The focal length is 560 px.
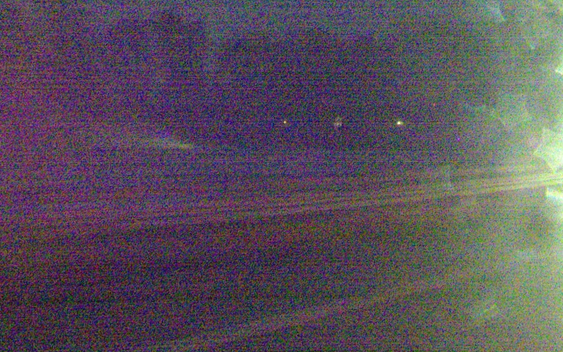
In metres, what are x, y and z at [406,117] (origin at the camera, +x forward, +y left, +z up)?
(18.75, -4.28, 1.90)

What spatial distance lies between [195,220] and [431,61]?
46.0 ft

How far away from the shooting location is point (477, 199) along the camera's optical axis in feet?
34.8

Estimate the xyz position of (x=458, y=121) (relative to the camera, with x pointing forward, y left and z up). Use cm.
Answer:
(1901, -624, 180)

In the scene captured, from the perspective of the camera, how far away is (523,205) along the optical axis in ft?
36.5

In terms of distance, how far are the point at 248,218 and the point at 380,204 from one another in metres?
3.00

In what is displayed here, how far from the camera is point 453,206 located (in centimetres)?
1023

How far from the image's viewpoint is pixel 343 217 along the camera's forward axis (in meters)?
9.00

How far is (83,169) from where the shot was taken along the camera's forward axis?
2011 inches

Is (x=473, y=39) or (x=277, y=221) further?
(x=473, y=39)

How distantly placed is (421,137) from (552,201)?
7.66m

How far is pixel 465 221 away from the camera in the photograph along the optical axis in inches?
402

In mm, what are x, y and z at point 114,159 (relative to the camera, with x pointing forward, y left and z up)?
(62985, 17327, 1769)

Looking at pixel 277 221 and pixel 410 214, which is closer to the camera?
pixel 277 221

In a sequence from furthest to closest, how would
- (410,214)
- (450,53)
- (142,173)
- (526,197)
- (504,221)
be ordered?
1. (142,173)
2. (450,53)
3. (526,197)
4. (504,221)
5. (410,214)

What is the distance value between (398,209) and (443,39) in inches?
493

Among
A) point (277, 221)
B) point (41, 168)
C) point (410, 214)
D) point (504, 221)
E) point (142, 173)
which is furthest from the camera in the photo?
point (41, 168)

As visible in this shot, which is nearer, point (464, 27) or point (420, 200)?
point (420, 200)

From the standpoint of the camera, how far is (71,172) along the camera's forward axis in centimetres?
4871

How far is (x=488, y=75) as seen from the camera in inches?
736

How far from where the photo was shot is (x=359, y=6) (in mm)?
1924

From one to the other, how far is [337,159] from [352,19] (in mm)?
69189

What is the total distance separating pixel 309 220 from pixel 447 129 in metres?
12.6
